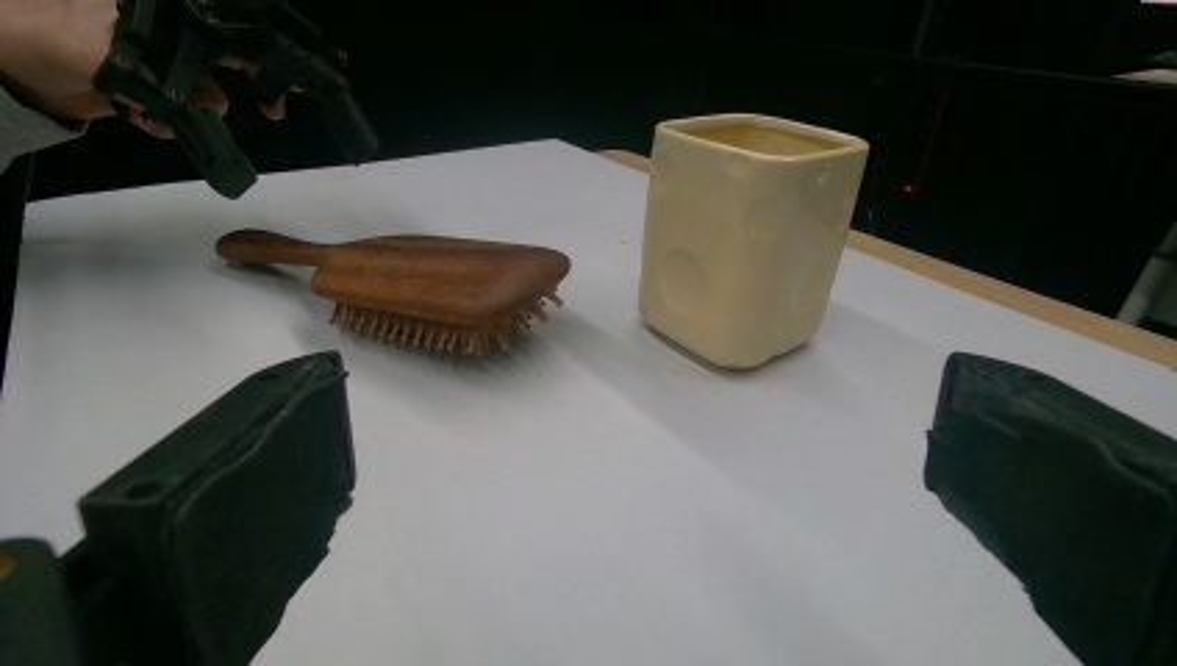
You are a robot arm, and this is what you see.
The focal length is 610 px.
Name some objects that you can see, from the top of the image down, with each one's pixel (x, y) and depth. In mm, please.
- cream ceramic cup: [750, 215]; 258 mm
- brown wooden hairbrush: [431, 292]; 274 mm

